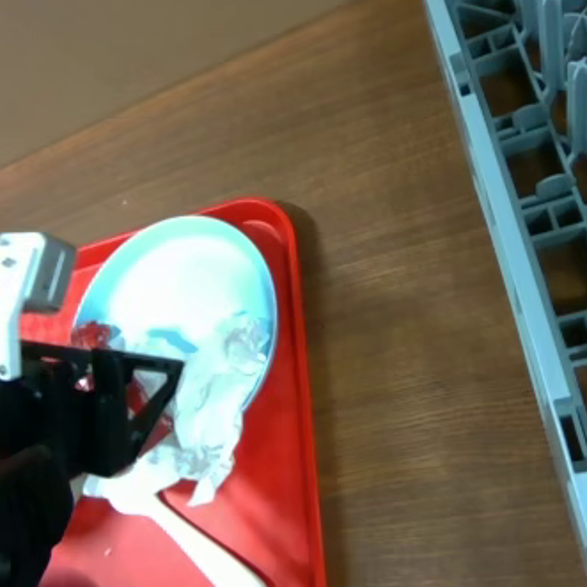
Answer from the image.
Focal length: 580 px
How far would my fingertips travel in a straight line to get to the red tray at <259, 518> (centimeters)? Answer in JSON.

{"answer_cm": 30.7}

